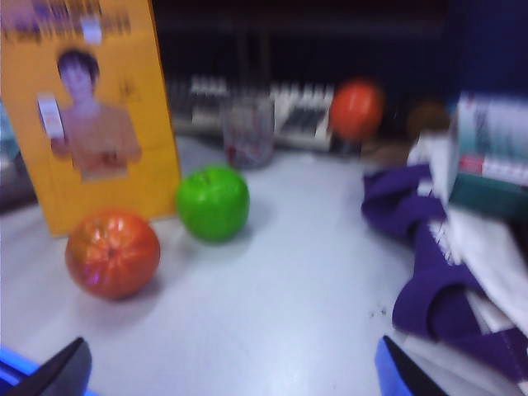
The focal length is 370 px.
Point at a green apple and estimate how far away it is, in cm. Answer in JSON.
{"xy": [211, 195], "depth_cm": 37.2}
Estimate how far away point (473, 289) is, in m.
0.276
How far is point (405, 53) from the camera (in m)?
0.616
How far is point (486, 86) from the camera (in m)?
0.599
